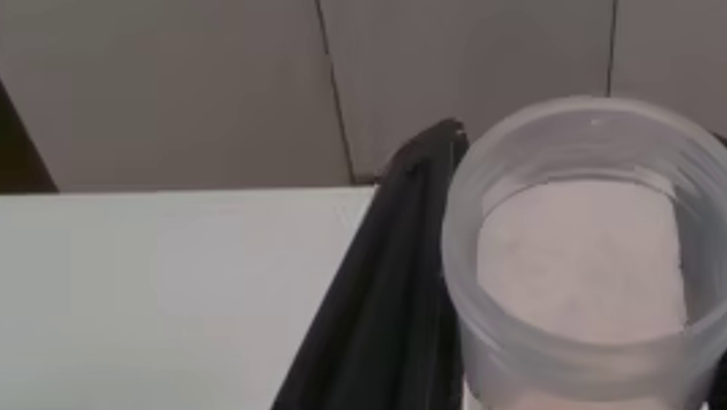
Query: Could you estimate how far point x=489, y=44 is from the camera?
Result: about 118.1 centimeters
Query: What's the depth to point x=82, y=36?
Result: about 114.1 centimeters
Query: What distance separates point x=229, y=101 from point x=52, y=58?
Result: about 22.4 centimeters
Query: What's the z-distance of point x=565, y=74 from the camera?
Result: about 119.9 centimeters
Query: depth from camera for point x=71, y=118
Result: about 121.1 centimeters
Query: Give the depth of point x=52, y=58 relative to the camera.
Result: about 115.3 centimeters
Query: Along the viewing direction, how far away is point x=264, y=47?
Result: about 119.6 centimeters
